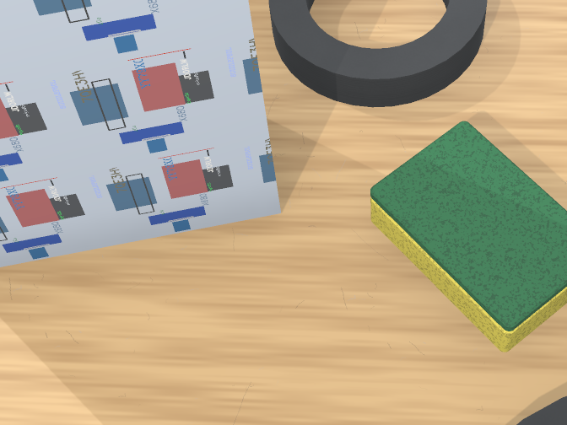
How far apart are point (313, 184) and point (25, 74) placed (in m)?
0.177

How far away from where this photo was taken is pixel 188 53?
0.456 m

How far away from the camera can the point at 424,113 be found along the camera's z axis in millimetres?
596

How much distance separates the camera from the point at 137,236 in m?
0.566

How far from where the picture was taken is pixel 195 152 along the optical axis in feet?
1.686

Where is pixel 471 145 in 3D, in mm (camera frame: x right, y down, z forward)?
(89, -32, 549)

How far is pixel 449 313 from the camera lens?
1.765 feet

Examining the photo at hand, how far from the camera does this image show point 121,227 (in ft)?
1.825

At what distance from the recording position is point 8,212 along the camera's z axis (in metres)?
0.528

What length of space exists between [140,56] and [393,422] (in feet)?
0.643

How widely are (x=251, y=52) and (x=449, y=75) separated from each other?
167 millimetres

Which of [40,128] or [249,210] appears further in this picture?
[249,210]

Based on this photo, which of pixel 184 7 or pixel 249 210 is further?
pixel 249 210

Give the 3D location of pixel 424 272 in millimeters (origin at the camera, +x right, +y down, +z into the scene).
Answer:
(66, 28, 545)

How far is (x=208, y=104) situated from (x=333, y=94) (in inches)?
5.07

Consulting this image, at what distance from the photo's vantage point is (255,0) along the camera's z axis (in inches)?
25.31

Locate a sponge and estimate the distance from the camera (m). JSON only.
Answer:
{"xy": [486, 234], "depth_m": 0.524}

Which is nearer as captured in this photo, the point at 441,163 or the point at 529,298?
the point at 529,298
